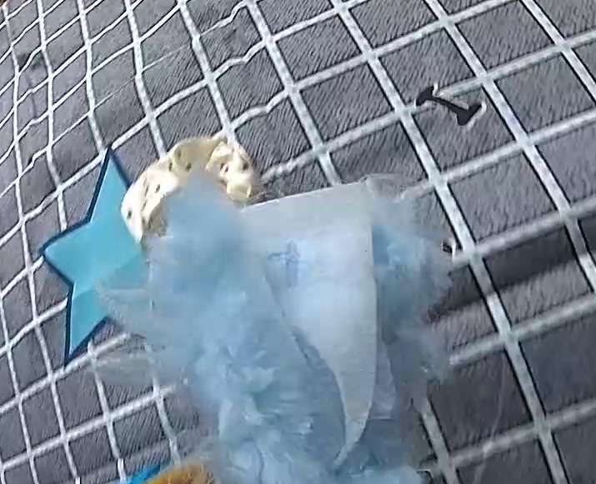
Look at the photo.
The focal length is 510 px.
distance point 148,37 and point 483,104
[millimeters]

224

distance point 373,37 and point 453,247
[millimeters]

120

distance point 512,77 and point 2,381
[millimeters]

365

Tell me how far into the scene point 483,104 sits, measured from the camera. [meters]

0.218

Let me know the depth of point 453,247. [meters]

0.205

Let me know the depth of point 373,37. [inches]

9.8

